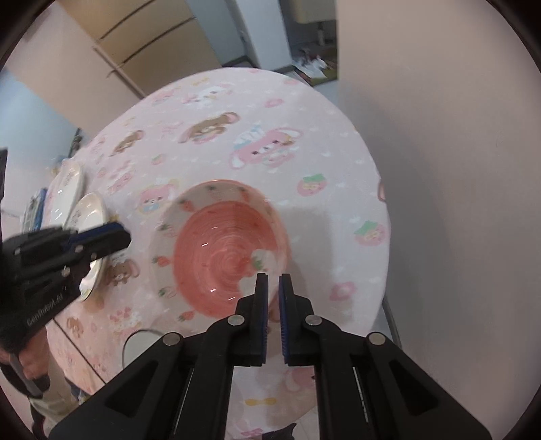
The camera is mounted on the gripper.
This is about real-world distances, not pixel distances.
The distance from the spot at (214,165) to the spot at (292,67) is 151.1 cm.
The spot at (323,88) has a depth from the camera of 115.0 cm.
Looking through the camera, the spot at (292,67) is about 123.7 cm away.
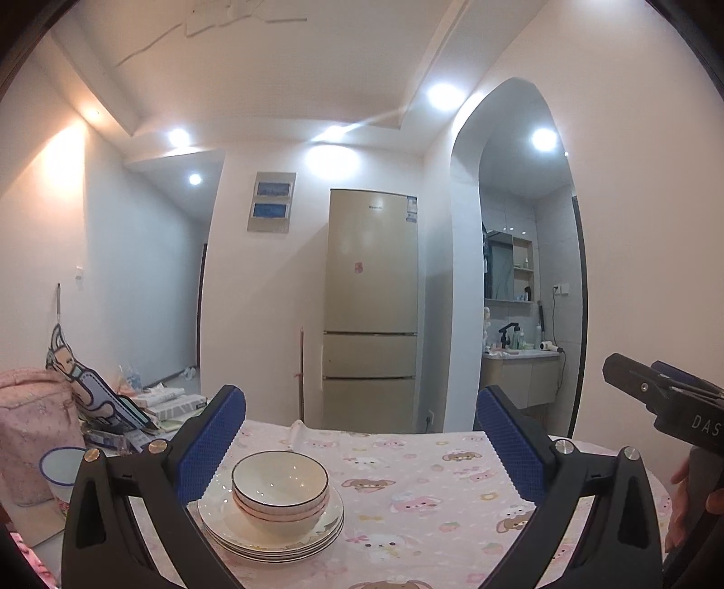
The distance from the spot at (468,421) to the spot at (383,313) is 94.7 cm.
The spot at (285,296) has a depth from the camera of 188.7 cm.
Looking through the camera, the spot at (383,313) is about 150.4 cm away.
